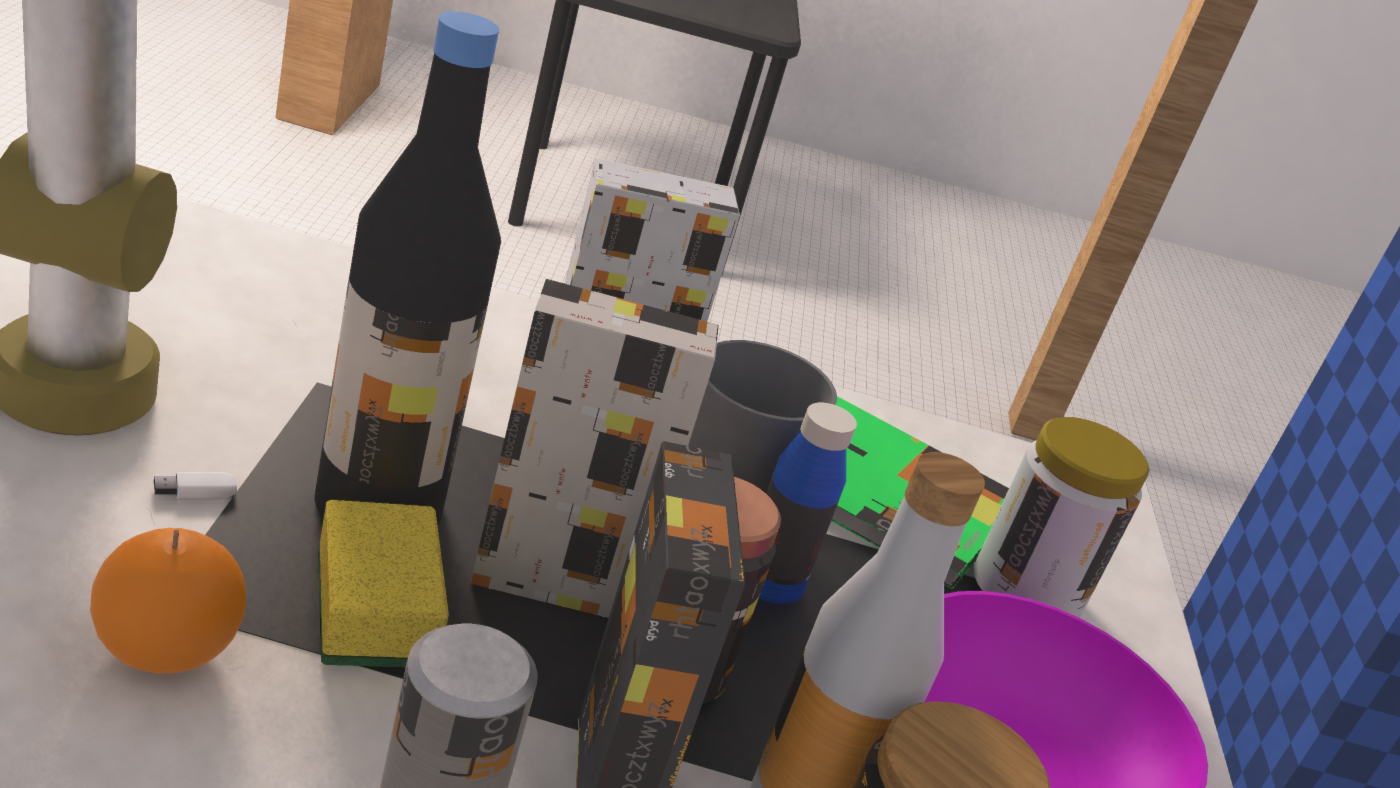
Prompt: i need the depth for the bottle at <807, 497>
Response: About 856 millimeters.

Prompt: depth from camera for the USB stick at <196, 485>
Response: About 834 millimeters.

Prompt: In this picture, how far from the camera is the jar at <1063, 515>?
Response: About 900 millimeters.

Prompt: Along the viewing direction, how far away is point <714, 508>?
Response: About 645 millimeters.

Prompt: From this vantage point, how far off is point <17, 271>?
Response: About 986 millimeters.

